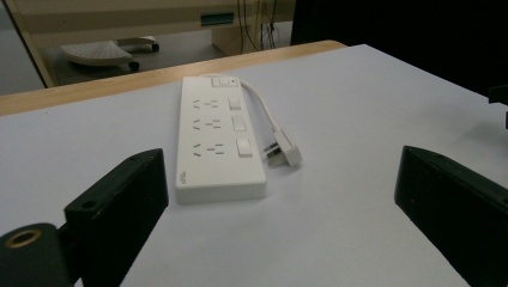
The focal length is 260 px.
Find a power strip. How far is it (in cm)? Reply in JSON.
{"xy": [219, 166], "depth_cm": 25.6}
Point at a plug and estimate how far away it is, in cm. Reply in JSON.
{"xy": [283, 151], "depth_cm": 27.5}
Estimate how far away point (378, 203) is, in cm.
27.0
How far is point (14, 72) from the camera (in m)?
1.159
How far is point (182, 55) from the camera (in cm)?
205.3
